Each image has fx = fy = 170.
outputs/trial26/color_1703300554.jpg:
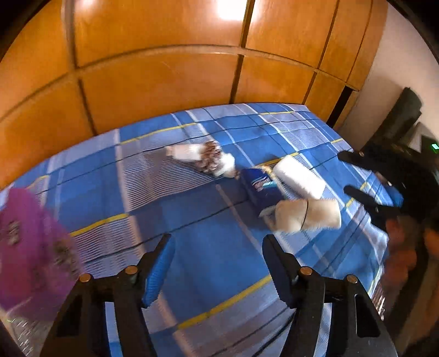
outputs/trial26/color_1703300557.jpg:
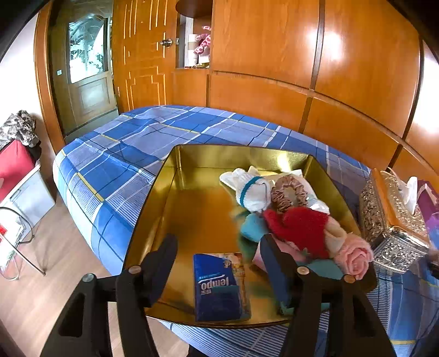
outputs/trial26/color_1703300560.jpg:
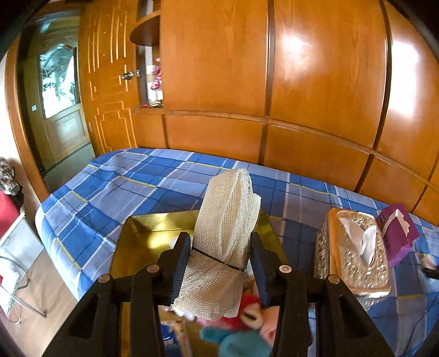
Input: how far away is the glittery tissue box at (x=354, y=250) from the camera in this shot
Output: approx. 17.0 centimetres
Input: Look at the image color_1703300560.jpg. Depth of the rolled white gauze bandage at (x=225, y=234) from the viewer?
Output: approx. 11.1 centimetres
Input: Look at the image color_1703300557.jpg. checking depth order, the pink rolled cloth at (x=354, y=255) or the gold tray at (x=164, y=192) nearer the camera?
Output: the pink rolled cloth
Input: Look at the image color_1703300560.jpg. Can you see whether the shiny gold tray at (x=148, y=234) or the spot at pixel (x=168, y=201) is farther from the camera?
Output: the spot at pixel (x=168, y=201)
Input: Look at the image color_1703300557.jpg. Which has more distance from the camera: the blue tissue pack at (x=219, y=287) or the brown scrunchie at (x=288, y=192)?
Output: the brown scrunchie
